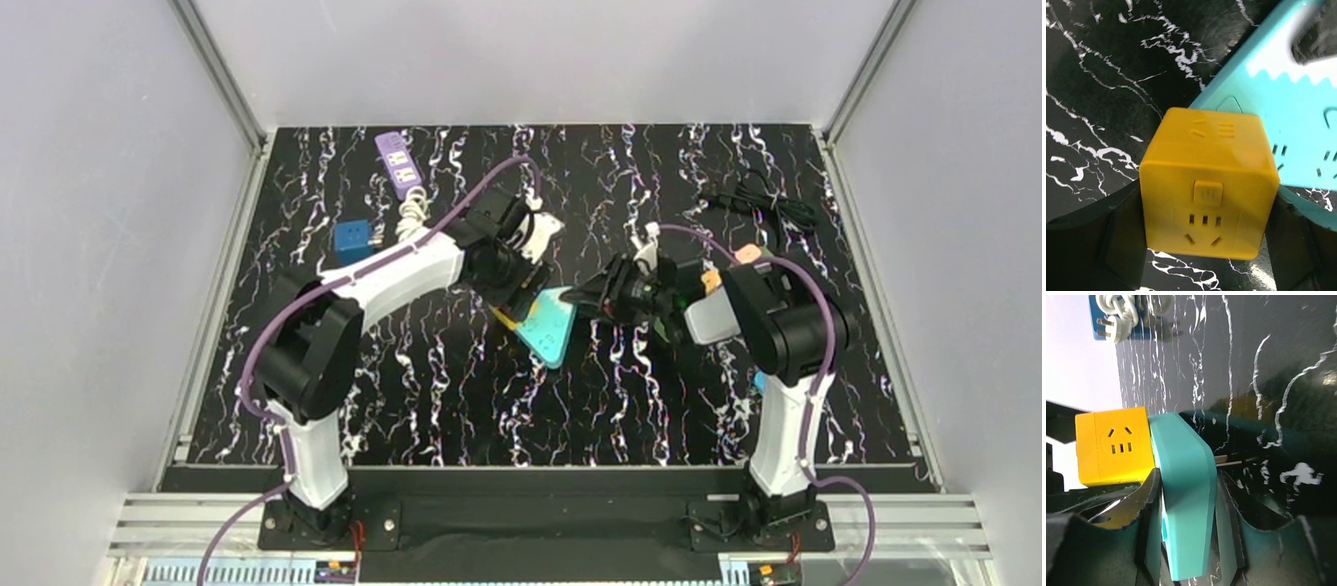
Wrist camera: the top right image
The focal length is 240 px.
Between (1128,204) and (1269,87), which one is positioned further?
(1269,87)

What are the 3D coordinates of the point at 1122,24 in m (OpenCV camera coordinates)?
(-0.047, -0.082, 0.164)

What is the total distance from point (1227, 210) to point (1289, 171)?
0.077 meters

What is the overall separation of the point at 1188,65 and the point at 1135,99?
0.048m

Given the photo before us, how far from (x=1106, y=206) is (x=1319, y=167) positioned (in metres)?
0.135

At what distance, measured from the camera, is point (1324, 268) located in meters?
0.062

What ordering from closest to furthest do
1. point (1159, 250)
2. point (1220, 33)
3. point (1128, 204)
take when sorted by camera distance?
point (1128, 204) → point (1159, 250) → point (1220, 33)

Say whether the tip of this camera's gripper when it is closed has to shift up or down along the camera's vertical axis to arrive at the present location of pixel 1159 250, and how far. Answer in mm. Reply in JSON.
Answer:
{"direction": "down", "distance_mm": 32}

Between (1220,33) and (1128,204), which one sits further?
(1220,33)

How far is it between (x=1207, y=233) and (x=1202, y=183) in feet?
0.095

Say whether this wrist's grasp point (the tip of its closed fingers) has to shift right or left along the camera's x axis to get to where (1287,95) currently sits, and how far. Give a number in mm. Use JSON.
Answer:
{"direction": "right", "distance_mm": 45}

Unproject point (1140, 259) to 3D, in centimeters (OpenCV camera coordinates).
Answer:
(-2.4, 5.4, 11.3)

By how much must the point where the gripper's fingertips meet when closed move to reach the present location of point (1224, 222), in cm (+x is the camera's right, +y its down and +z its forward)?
(0.4, 1.4, -4.3)

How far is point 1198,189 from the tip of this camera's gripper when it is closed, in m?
0.052

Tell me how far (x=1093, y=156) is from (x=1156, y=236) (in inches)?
4.47

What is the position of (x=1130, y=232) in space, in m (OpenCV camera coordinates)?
(-0.025, 0.035, 0.098)

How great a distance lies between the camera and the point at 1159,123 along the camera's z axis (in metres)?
0.189

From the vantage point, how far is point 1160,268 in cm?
24.9

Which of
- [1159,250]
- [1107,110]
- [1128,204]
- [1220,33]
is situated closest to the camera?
[1128,204]

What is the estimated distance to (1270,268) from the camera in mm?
246

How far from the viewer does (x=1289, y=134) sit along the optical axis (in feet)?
0.477

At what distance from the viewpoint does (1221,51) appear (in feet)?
0.548

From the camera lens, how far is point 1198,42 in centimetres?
16.6

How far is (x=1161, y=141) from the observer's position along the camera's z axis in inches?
4.20

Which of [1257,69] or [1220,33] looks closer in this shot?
[1257,69]

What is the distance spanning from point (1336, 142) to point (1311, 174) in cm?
2.8

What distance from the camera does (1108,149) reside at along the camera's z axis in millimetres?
199
